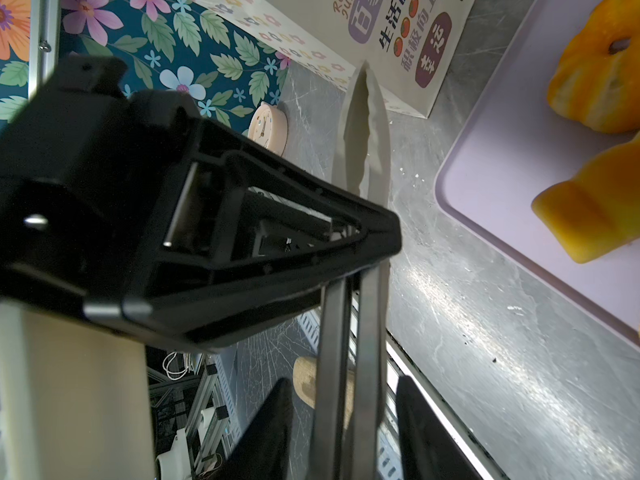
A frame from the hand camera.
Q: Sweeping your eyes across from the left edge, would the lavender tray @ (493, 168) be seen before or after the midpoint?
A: After.
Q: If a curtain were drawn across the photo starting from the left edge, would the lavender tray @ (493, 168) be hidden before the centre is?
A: No.
